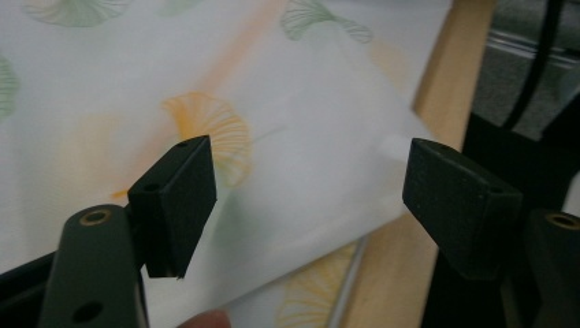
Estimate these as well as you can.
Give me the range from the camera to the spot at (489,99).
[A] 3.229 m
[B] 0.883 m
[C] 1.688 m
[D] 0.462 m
B
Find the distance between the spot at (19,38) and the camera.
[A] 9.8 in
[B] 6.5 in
B
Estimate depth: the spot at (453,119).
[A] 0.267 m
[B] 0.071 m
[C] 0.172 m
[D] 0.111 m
C
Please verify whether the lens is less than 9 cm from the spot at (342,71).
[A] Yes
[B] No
B
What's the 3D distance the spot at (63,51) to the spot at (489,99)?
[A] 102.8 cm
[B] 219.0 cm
A
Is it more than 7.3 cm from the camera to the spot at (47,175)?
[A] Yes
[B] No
A
